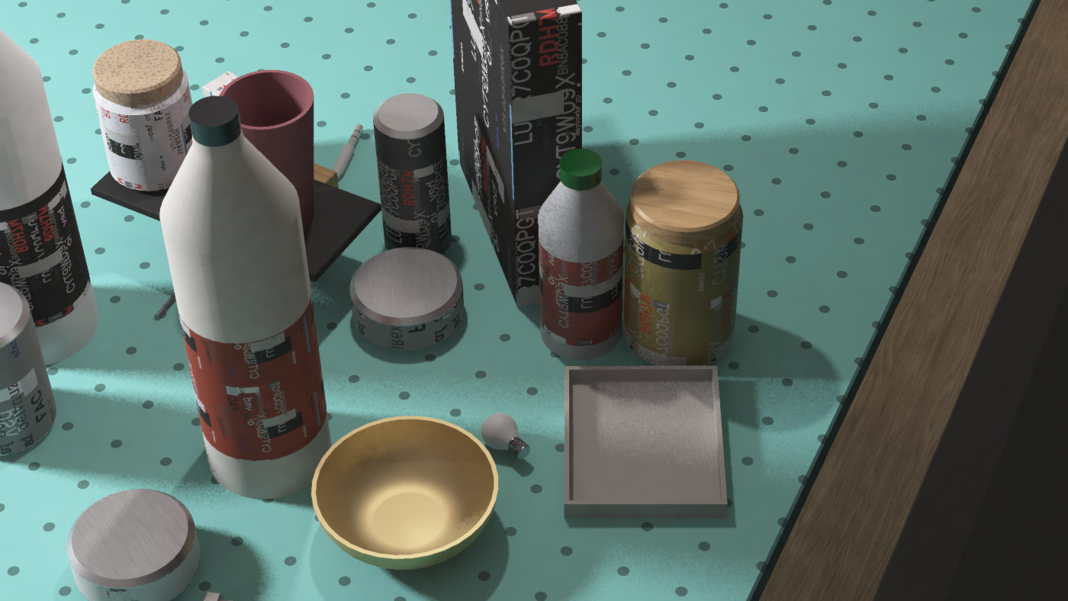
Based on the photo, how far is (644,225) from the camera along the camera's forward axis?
54.72 inches

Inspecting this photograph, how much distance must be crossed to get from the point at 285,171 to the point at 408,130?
0.096 metres

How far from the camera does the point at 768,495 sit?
4.546 feet

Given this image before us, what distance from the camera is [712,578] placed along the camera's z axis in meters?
1.335

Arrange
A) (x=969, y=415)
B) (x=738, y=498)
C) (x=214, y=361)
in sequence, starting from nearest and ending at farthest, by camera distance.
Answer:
(x=969, y=415), (x=214, y=361), (x=738, y=498)

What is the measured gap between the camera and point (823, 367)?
4.831 ft

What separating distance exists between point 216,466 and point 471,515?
7.23 inches

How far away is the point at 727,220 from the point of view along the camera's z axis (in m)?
1.383

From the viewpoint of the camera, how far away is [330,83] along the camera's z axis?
5.668 ft

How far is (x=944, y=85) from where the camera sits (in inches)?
67.36

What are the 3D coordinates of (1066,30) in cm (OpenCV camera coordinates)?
(88.8, -45.0, 332.0)

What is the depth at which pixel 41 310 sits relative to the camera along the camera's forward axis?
145.2cm

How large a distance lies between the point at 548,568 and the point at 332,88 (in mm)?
558

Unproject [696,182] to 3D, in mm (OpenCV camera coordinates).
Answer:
(115, -83, 1409)

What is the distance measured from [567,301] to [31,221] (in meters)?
0.383

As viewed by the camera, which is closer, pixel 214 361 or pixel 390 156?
pixel 214 361

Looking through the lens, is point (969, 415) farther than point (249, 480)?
No
